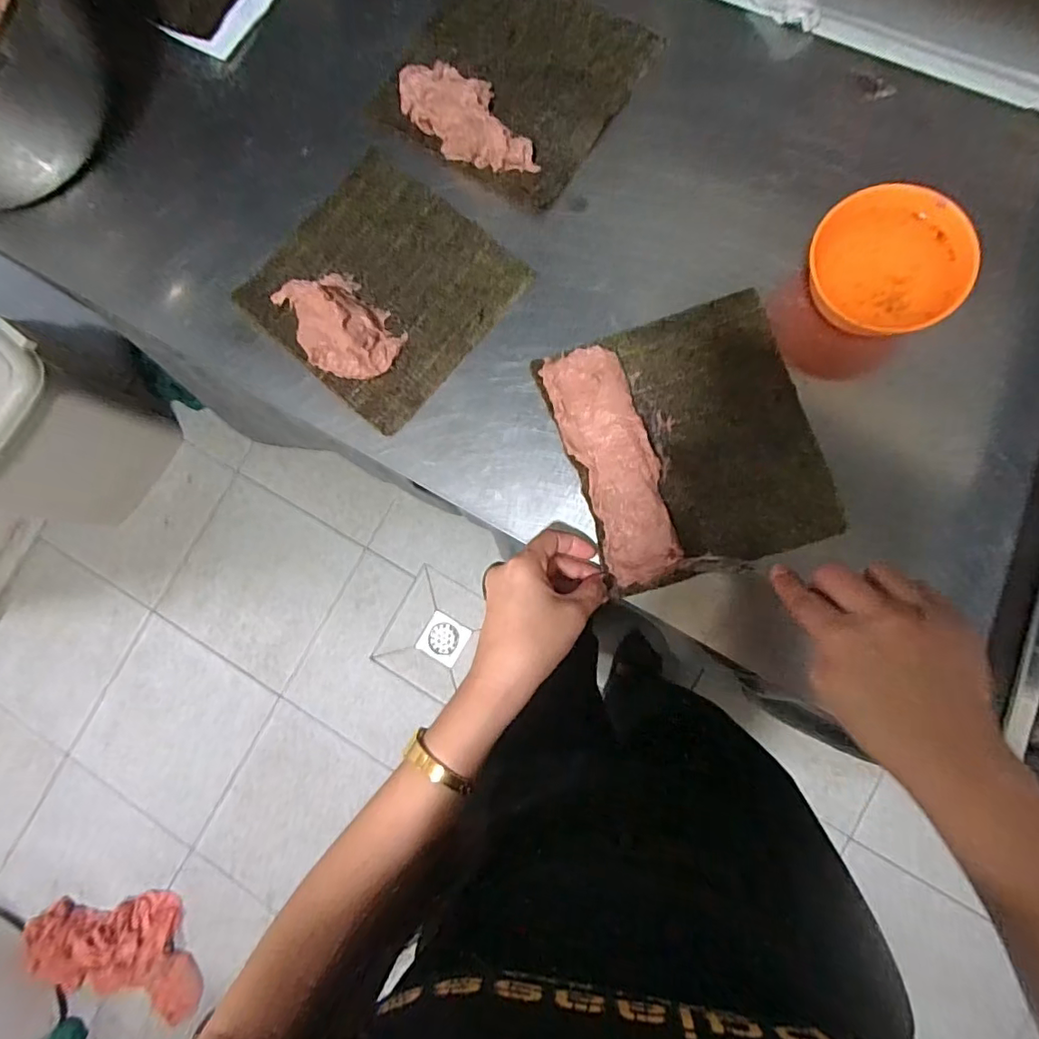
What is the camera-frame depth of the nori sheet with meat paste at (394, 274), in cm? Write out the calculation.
Edges: (456, 209), (310, 371)
Real size across the view ≈ 18.4 cm
Size in pixels = √((456 - 310)² + (371 - 209)²) = 218 px
Focal length ≈ 550 px
Depth = focal length · real size / size in pixels = 550 · 18.4 / 218 = 46.4 cm
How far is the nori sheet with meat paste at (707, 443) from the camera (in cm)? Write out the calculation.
Edges: (649, 323), (739, 570)
Real size across the view ≈ 20.2 cm
Size in pixels = √((739 - 649)² + (570 - 323)²) = 263 px
Depth = focal length · real size / size in pixels = 550 · 20.2 / 263 = 42.2 cm
